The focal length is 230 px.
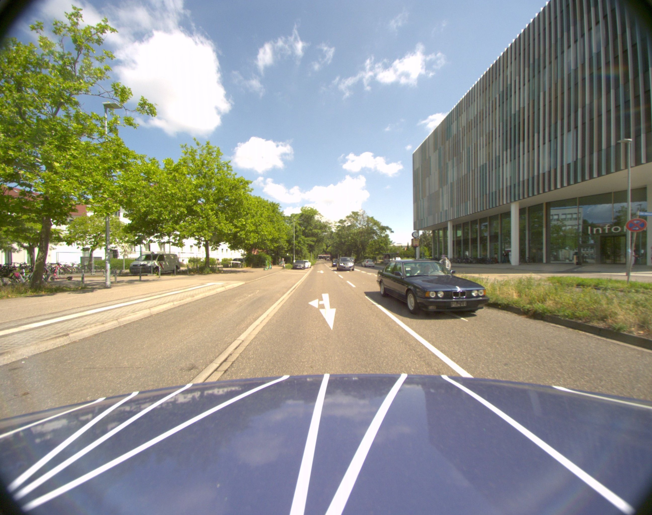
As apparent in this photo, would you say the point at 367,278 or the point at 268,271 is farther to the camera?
the point at 268,271

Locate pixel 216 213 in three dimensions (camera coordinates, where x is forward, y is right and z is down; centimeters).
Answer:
(1991, -964, -404)

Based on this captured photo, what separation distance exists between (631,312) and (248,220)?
21.4 m

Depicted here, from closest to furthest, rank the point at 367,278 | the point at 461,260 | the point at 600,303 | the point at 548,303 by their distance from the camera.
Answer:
1. the point at 600,303
2. the point at 548,303
3. the point at 367,278
4. the point at 461,260

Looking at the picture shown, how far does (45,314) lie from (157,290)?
4.47m

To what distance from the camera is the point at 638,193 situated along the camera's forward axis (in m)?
25.1

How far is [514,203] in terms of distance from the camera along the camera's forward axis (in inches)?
1142

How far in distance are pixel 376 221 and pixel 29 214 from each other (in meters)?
63.7

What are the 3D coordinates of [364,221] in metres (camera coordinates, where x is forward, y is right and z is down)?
(74.20, 12.13, -12.39)

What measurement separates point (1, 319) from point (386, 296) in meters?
10.9

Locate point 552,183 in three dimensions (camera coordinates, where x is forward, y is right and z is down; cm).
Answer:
(2366, 2330, -787)

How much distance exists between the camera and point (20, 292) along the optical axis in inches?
334

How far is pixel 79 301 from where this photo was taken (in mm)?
7790

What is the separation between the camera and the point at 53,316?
5.84 meters

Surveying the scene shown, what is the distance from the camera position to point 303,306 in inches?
322

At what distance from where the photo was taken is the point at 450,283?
8949 millimetres

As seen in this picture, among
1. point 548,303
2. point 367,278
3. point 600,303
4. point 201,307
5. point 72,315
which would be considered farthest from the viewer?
point 367,278

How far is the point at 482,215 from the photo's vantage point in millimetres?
37665

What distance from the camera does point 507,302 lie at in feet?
19.7

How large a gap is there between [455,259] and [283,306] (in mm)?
42220

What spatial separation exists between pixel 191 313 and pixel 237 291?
15.5 ft

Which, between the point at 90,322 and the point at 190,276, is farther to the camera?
the point at 190,276

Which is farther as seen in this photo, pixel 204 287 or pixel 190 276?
pixel 190 276
